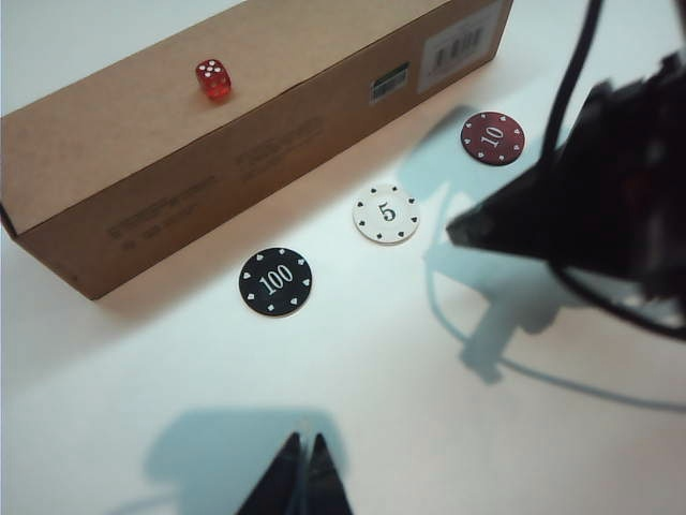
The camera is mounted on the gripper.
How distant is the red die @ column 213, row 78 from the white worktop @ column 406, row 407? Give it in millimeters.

175

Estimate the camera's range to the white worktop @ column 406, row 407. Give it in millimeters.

233

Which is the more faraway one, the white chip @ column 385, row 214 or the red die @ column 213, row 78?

white chip

